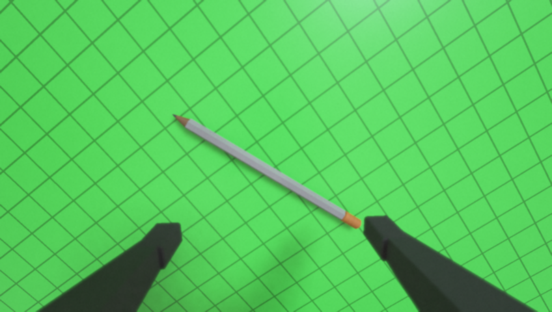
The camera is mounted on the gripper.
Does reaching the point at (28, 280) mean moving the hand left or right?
Left.

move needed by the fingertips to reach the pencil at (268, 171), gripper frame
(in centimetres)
Left: 0.2cm; up: 1.2cm; forward: 4.9cm.

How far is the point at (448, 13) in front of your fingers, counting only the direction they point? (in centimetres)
Approximately 5.2cm.

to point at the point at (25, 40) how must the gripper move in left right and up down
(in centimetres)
Left: 13.6cm; up: 8.6cm.

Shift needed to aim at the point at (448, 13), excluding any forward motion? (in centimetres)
Right: 9.8cm; up: 10.0cm.

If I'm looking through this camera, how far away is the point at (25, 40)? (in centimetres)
Approximately 13.9cm.

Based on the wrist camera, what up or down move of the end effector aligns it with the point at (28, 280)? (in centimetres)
Down: 7.0cm.

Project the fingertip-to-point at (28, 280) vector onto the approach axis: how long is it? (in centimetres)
Approximately 6.0cm.

